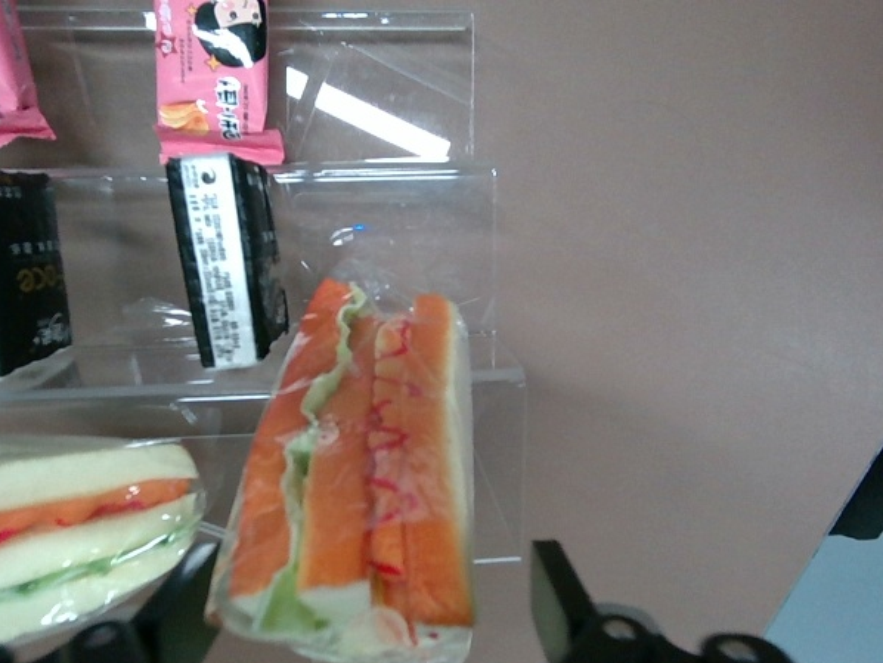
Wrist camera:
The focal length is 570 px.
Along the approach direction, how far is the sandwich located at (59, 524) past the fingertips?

1.1cm in the pointing direction.

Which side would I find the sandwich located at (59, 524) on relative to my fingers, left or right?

It's left for the sandwich located at (59, 524).

